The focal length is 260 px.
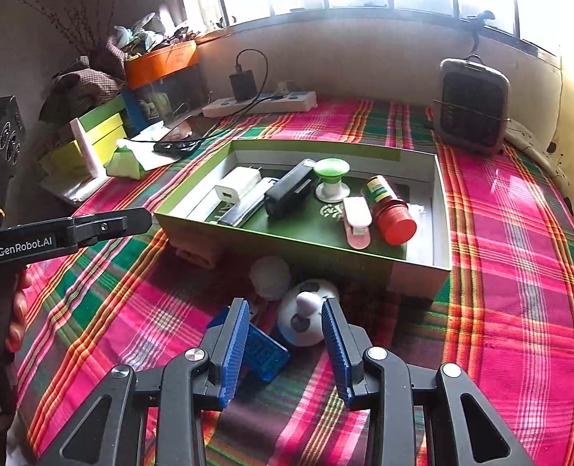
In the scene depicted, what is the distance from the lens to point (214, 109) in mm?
514

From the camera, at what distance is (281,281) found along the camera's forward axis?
0.166 meters

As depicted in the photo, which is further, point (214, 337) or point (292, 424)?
point (292, 424)

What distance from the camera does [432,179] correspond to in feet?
0.731

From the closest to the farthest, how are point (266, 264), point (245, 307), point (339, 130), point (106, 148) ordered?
point (245, 307), point (266, 264), point (339, 130), point (106, 148)

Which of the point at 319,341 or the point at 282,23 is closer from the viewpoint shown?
the point at 319,341

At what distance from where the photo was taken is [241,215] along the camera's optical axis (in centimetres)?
22.9

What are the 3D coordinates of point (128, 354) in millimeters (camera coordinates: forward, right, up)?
(150, -120, -91)

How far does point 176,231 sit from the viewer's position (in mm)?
215

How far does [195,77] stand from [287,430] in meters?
0.801

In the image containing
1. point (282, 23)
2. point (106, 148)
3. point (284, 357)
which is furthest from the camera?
point (106, 148)

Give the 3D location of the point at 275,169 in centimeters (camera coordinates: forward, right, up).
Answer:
(29.8, -1.3, 7.7)

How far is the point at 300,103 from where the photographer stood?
1.467ft

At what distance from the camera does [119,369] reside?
61 millimetres

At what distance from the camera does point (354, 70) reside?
1.523ft

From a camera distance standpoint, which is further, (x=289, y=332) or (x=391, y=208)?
(x=391, y=208)

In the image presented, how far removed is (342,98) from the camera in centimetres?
50.7

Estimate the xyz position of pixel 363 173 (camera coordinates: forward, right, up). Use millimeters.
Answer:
(265, 84, 65)

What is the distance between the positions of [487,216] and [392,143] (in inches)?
6.59

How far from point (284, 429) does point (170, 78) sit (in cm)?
73.5

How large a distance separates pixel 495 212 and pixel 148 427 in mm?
354

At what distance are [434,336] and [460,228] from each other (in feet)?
0.372
